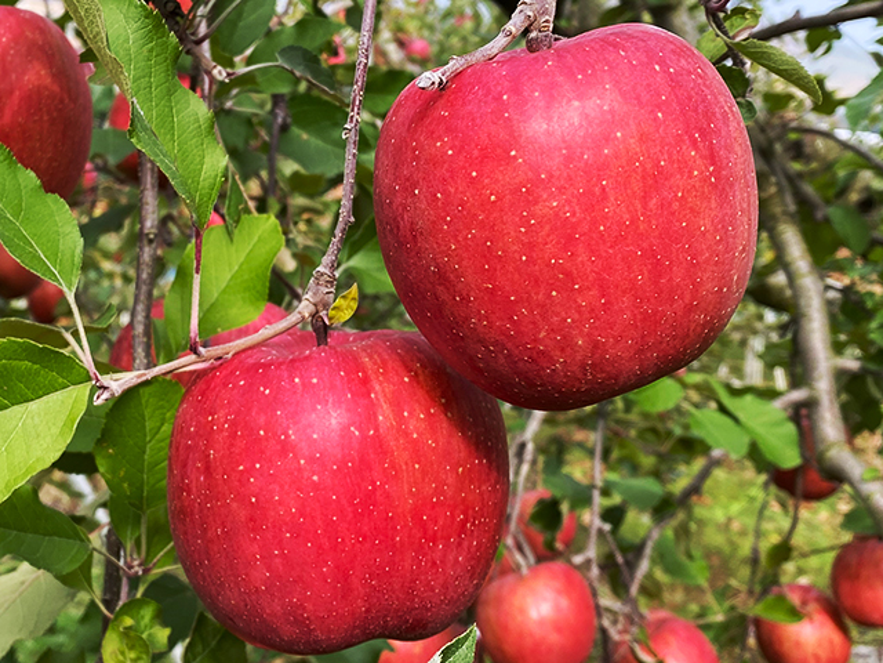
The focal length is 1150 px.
Looking at this photo, what's the depth of the spot at pixel (x=593, y=100)? 0.248 m
I want to know how far the thin twig at (x=671, y=515) is from the camera. 0.528 m
Kindly provide the distance between the apple stem at (x=195, y=292) and the apple at (x=570, y=216). 0.097 m
how far between the thin twig at (x=671, y=515) and the spot at pixel (x=593, y=100) 0.319 m
please estimate depth for the green leaf at (x=225, y=279) 0.315 m
What distance separates the apple at (x=570, y=216) from the camera? 0.249 m
quick check: the spot at pixel (x=28, y=129) or the spot at pixel (x=536, y=79) closer to cam? the spot at pixel (x=536, y=79)
What's the range from the camera to the apple stem at (x=195, y=292)? 0.285 m
